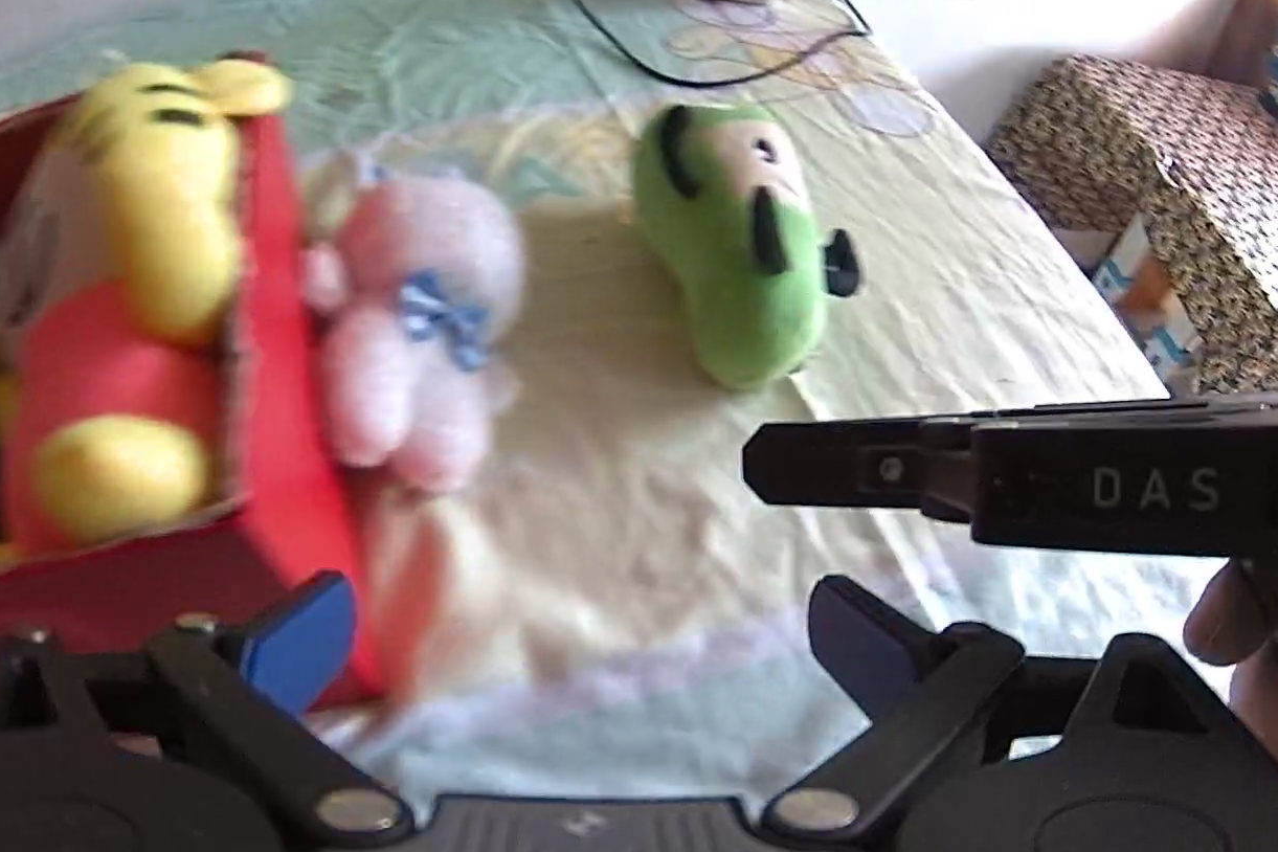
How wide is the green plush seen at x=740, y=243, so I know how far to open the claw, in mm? Approximately 65 millimetres
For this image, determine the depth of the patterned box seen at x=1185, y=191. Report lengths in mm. Approximately 664 millimetres
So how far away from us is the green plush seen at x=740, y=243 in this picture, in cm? Approximately 28.7 centimetres
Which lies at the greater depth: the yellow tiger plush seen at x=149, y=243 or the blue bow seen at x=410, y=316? The blue bow
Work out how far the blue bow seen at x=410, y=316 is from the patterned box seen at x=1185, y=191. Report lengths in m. Approximately 0.848 metres
